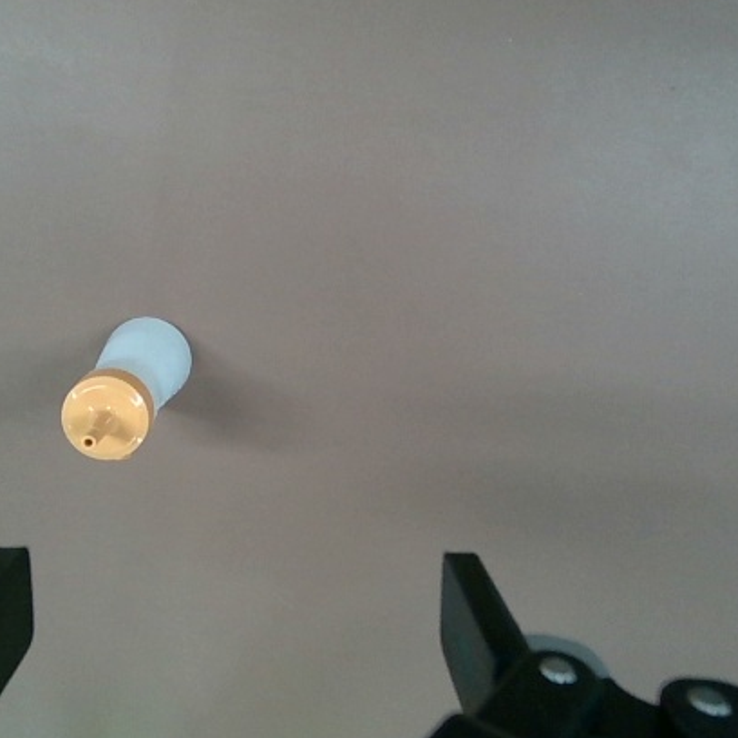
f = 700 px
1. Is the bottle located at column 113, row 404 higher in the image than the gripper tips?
Yes.
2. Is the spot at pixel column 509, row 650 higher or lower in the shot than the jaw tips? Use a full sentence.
In the shot, the spot at pixel column 509, row 650 appears lower than the jaw tips.
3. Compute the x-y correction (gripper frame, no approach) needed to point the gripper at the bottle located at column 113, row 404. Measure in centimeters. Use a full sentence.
The sideways and vertical offset from the gripper's axis to the bottle located at column 113, row 404 is 9.1 centimeters to the left and 2.4 centimeters down.
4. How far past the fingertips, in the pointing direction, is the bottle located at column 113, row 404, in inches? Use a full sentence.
Projected onto the approach axis, the distance from the fingertips to the bottle located at column 113, row 404 comes to 9.9 inches.
